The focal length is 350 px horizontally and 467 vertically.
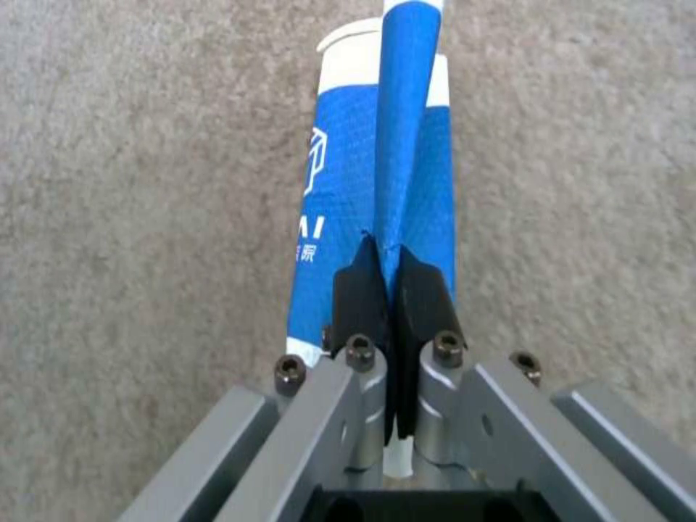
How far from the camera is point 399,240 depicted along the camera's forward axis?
0.424 feet

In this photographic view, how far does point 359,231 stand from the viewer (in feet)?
0.49

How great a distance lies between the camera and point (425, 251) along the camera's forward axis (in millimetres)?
141
